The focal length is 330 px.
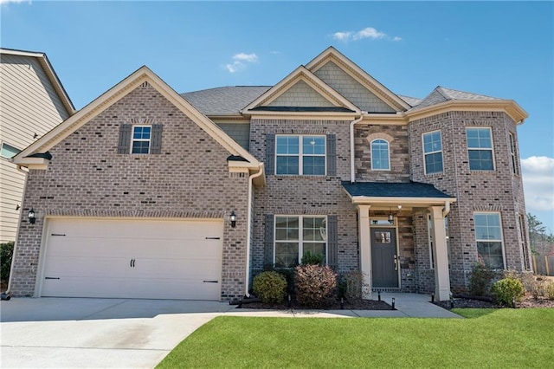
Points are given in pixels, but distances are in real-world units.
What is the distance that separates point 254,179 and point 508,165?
8.90m

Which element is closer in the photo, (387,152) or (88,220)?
(88,220)

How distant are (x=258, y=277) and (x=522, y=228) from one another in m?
9.72

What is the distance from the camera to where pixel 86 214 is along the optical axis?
9625 mm

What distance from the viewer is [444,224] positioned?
35.0 feet

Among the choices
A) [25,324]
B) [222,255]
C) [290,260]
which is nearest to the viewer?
[25,324]

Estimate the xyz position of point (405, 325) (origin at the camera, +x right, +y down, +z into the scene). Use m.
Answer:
(2.59, 2.83, 6.71)

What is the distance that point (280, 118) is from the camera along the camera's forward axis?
41.0 feet

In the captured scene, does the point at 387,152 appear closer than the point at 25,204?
No

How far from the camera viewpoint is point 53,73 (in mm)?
14969

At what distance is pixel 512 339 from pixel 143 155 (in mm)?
9842

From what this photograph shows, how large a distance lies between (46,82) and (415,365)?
17.5 metres

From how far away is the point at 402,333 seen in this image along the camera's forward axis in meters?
6.09

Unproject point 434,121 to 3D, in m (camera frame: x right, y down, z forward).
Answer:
(5.85, -2.33, 12.34)

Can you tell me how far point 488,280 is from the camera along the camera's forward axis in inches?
402

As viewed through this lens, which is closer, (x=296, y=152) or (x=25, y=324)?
(x=25, y=324)

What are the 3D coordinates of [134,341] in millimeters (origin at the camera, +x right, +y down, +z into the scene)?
(-2316, 2555, 5418)

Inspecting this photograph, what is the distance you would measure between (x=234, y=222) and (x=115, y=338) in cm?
440

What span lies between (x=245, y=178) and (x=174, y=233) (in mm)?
2622

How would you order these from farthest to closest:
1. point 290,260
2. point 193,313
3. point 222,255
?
1. point 290,260
2. point 222,255
3. point 193,313

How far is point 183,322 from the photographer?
676 cm

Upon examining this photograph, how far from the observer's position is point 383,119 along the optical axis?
13.0 meters

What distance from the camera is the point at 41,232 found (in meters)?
9.55
